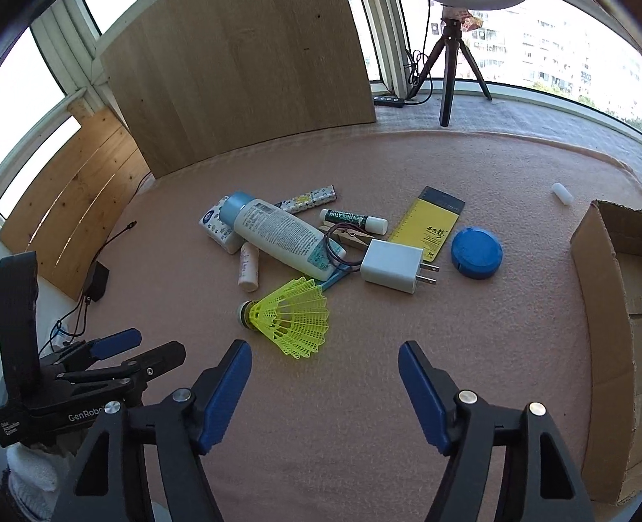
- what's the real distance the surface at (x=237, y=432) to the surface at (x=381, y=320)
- about 15.7 cm
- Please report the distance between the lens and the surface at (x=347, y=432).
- about 15.8 cm
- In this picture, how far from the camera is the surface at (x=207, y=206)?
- about 37.4 cm
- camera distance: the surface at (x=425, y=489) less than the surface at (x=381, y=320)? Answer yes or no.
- yes
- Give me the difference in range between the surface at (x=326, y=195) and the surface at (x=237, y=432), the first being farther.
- about 11.1 cm
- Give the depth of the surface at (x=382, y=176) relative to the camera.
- about 29.5 cm
